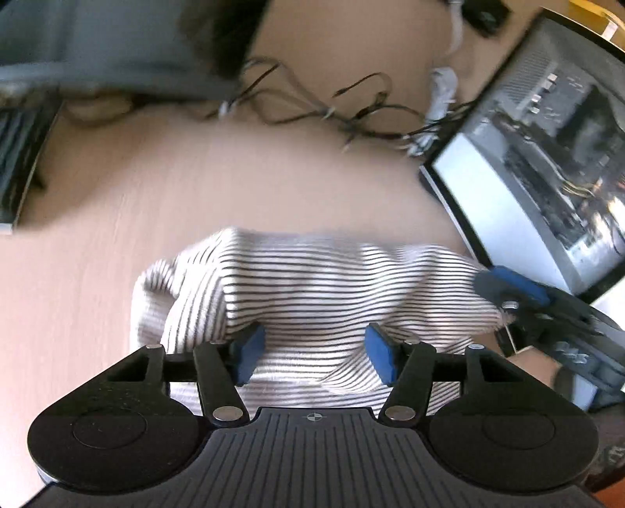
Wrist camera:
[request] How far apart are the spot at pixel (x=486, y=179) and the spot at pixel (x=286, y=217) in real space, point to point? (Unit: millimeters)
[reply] Around 309 millimeters.
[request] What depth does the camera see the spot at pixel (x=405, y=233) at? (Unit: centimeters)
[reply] Around 36.7 centimeters.
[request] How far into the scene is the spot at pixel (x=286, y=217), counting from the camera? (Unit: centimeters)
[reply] Around 28.7 centimeters.
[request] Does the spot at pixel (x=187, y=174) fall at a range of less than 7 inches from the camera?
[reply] No.
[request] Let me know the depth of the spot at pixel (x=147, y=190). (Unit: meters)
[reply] Around 0.233 meters.
